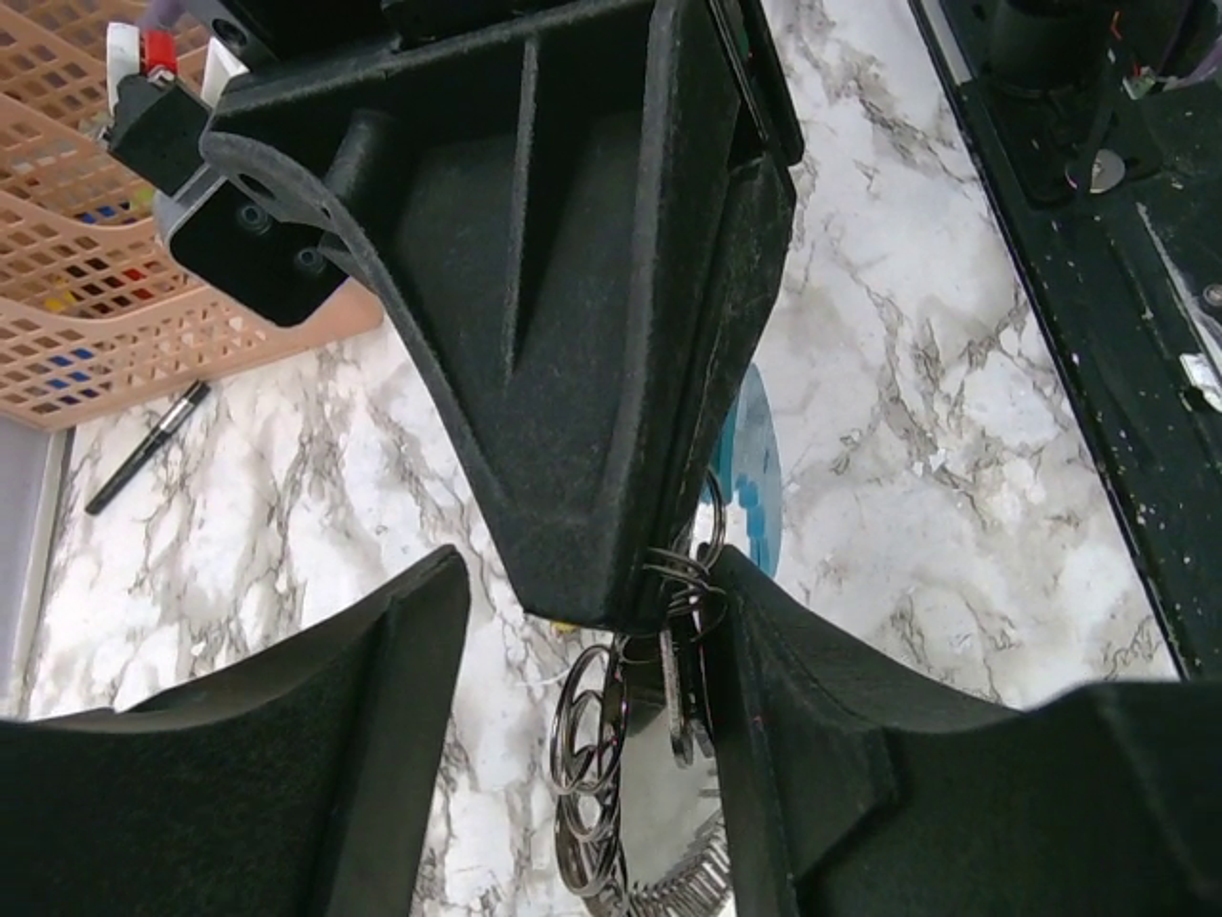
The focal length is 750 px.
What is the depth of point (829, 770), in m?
0.060
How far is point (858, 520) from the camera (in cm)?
40.7
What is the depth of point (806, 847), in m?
0.068
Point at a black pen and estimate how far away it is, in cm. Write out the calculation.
Position in the image: (197, 392)
Edge pixels: (89, 515), (205, 383)
Span in the image = √((205 - 89)² + (515 - 383)²) = 176 px
True span ≈ 13.3 cm
Depth = focal length × true span / span in the image = 750 × 13.3 / 176 = 56.7 cm
